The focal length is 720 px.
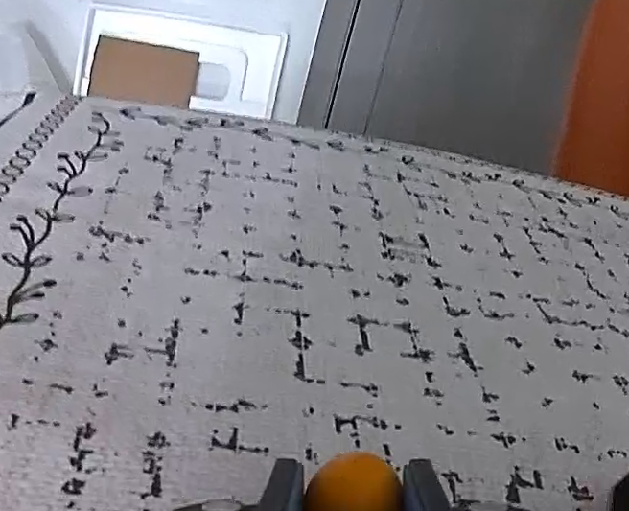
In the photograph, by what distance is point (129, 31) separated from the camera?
1.566 m

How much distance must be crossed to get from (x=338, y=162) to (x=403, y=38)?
1307 mm

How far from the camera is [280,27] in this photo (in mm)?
1615

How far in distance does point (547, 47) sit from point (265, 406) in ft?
5.384

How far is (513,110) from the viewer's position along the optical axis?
5.647 feet

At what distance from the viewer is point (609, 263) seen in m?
0.383

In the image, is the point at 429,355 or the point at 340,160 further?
the point at 340,160

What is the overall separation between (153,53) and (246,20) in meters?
0.227

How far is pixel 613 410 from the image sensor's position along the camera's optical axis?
0.841 ft

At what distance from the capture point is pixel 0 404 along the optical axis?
7.71 inches

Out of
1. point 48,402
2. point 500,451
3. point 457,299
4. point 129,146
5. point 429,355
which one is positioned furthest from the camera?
point 129,146

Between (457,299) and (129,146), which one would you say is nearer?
(457,299)

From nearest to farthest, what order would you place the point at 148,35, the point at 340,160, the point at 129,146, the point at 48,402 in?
1. the point at 48,402
2. the point at 129,146
3. the point at 340,160
4. the point at 148,35

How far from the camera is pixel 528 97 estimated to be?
1.704m

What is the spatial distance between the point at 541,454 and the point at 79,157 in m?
0.265

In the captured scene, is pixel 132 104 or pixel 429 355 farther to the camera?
pixel 132 104

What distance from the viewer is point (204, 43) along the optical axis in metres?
1.600

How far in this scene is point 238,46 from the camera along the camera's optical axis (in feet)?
5.278

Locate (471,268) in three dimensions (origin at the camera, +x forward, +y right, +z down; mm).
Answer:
(340, 76, 6)

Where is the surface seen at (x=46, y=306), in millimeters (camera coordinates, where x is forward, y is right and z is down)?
(244, -97, 17)

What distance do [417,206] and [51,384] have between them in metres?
0.239

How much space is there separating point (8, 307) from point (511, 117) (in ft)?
5.403

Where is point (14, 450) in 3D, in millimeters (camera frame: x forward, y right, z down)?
(182, -85, 53)
